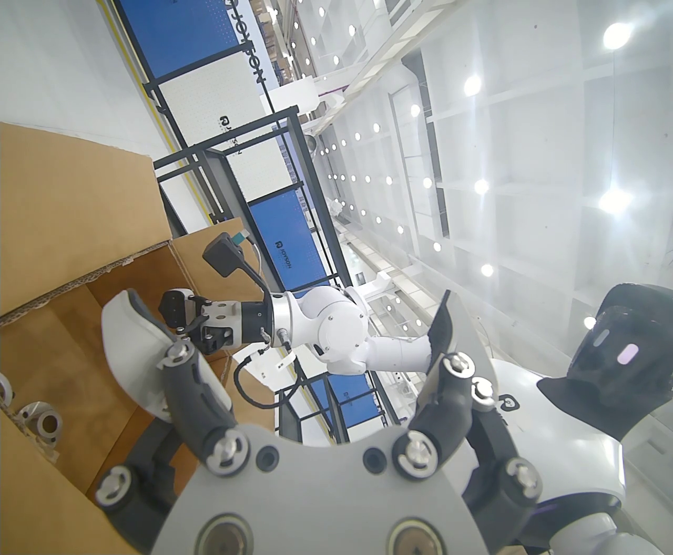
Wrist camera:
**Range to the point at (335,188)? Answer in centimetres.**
822.1 cm or so.

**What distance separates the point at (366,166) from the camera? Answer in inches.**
It's about 286.7 in away.

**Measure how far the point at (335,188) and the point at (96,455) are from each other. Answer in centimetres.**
Close to 861.3 cm.

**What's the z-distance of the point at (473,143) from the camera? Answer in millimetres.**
About 4381 mm from the camera.

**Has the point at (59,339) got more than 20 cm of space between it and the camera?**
Yes

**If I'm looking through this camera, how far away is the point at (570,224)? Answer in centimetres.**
Looks like 357.9 cm.

